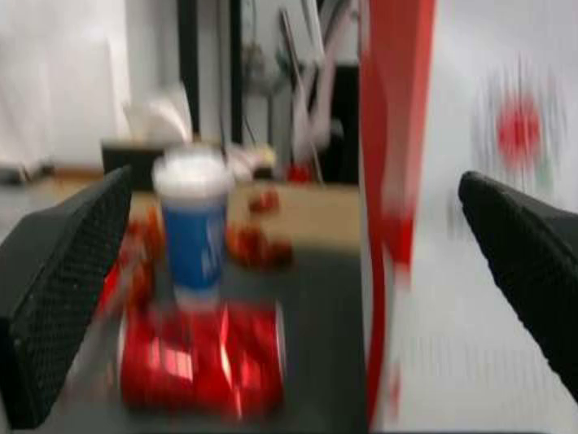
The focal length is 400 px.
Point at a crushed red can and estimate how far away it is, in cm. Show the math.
Location: (215, 359)
Edge pixels: (118, 356), (283, 362)
Size in the image = √((283 − 118)² + (362 − 356)²) = 165 px
Physical size ≈ 13.7 cm
Depth = focal length × physical size ÷ size in the image = 400 × 13.7 ÷ 165 = 33.2 cm
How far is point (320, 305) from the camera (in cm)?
45.4
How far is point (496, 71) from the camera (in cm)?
19.4
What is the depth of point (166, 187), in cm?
42.1
